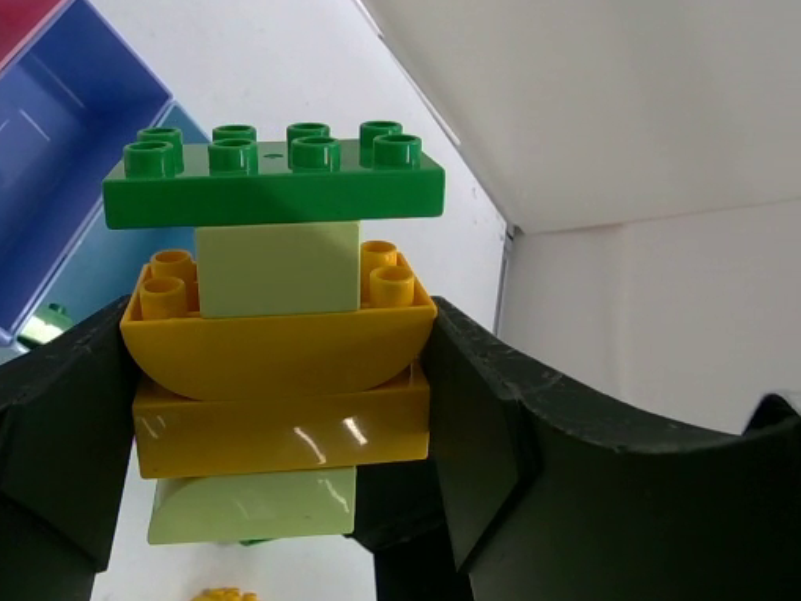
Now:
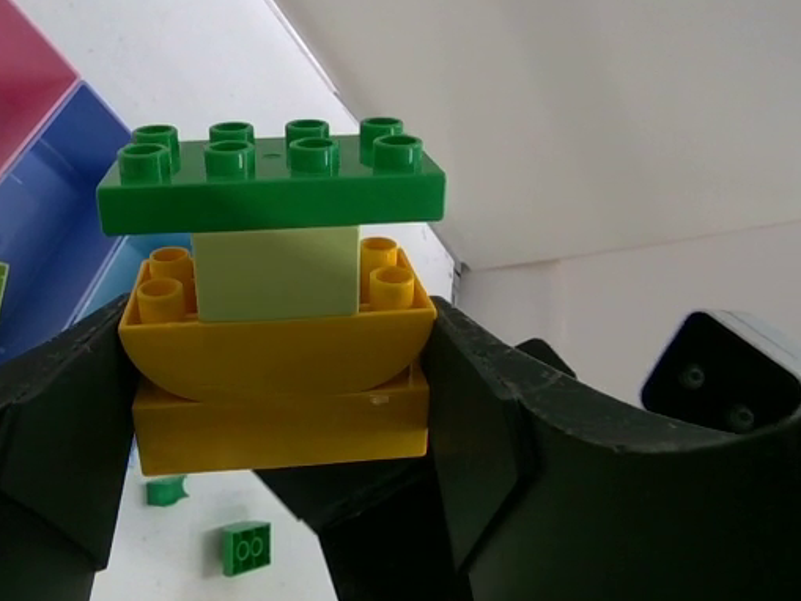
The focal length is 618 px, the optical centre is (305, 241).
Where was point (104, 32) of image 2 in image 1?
out of view
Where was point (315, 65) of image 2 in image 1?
[358, 4]
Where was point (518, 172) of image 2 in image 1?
[582, 125]
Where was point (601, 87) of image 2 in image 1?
[684, 25]
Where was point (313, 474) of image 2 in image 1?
moved
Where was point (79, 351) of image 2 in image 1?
on the gripper
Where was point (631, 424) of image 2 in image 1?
on the gripper
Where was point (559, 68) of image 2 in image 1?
[635, 3]
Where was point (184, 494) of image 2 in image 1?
hidden
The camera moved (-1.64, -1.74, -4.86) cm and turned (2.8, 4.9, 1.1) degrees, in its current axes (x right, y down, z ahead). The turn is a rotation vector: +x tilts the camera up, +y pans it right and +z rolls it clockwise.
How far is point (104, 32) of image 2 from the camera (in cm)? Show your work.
Match in image 1: out of view, so can't triangulate
Depth ≈ 47.1 cm
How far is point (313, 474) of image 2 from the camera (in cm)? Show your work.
Match in image 1: it moved, so can't triangulate
Depth ≈ 18.1 cm
